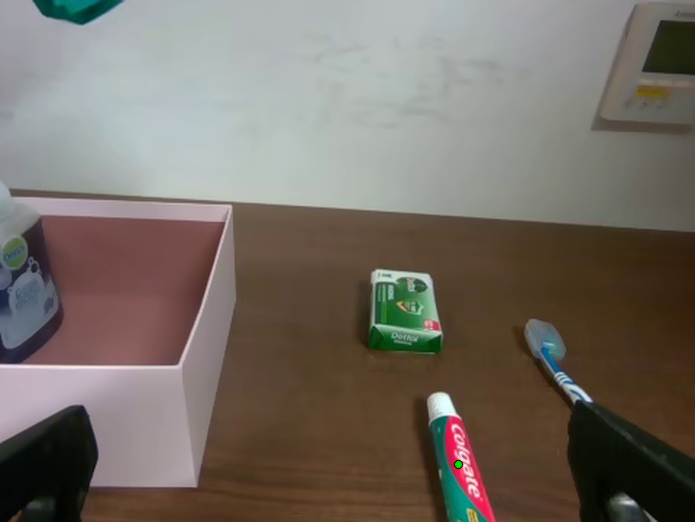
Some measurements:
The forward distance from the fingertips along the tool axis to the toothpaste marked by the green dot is 122 mm.
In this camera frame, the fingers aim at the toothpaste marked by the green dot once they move down.
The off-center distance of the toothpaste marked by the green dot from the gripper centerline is 78 mm right.
